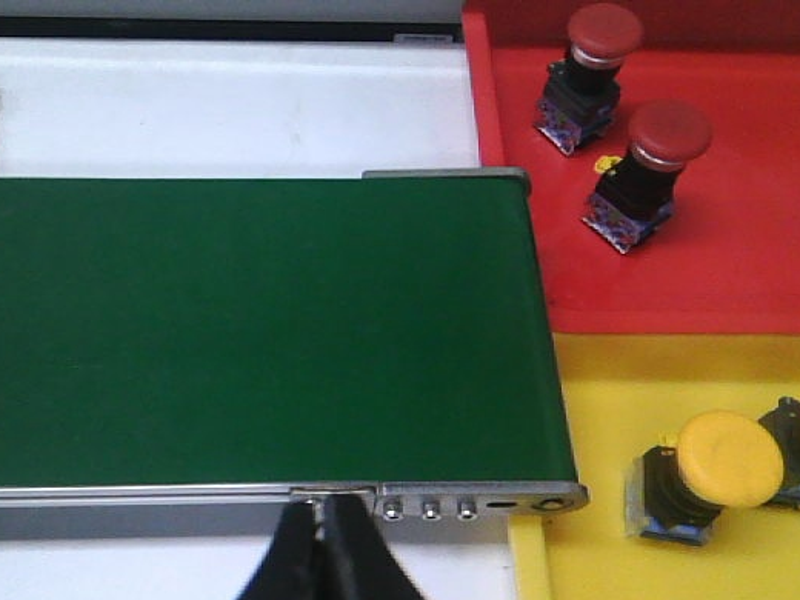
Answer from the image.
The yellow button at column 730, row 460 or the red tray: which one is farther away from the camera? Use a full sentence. Of the yellow button at column 730, row 460 and the red tray, the camera is farther from the red tray.
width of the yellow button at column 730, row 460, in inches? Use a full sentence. The yellow button at column 730, row 460 has a width of 1.5 inches.
